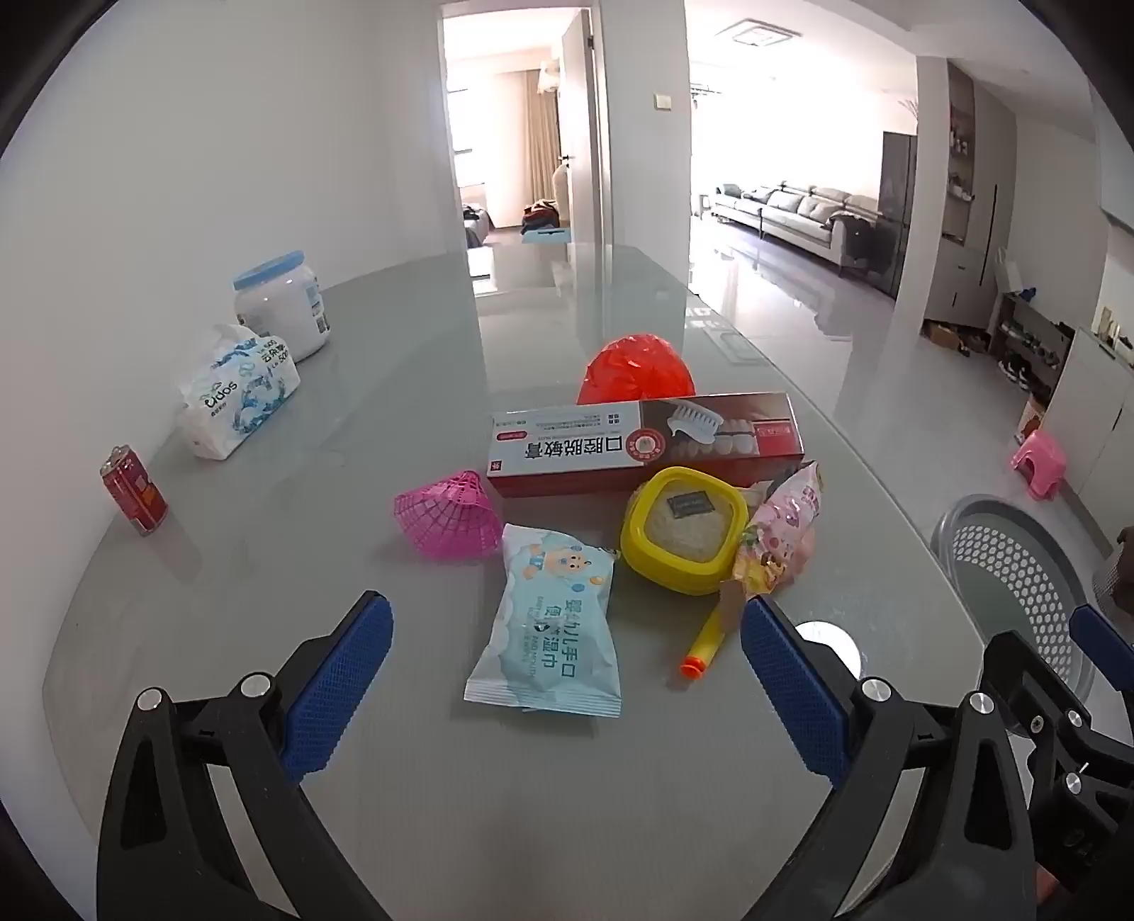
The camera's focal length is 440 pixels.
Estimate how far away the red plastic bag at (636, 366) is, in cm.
35.1
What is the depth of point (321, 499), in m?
0.329
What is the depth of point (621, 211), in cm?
193.2
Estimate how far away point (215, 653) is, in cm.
21.4
